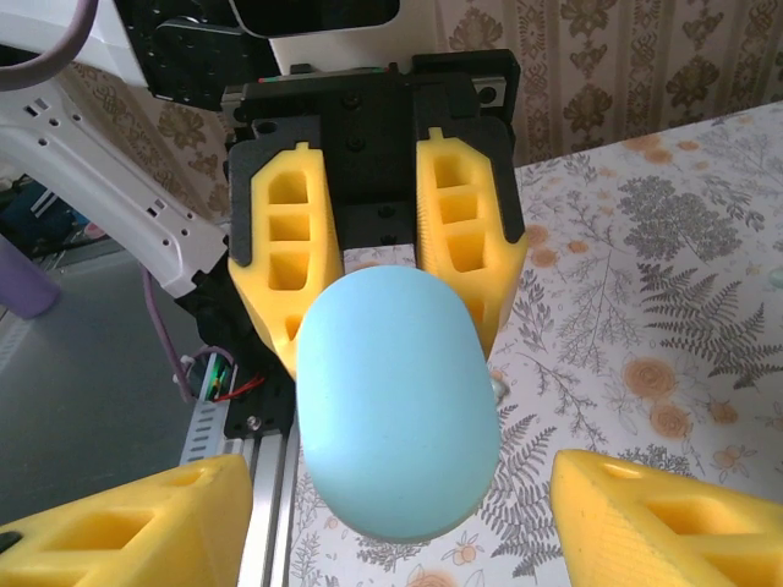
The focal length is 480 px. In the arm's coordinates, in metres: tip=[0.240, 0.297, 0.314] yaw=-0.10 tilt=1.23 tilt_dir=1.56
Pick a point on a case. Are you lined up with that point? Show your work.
Case: at (398, 404)
Where the gripper would land if lowered vertically: (401, 475)
Error right in the picture ≈ 0.002 m
Error up in the picture ≈ 0.008 m
Picture right, in the arm's axes = (cos(yaw), sin(yaw)) = (cos(-0.10), sin(-0.10)) = (0.995, -0.100)
Picture up, in the arm's axes = (-sin(yaw), cos(yaw)) = (0.100, 0.995)
Move = error right × picture right + error up × picture up = 0.002 × (0.995, -0.100) + 0.008 × (0.100, 0.995) = (0.003, 0.008) m
Target = tip + move = (0.240, 0.297) + (0.003, 0.008) = (0.243, 0.305) m
Distance to move = √(0.003² + 0.008²) = 0.009 m
Lined up (within 0.02 m)? 0.009 < 0.02, so yes
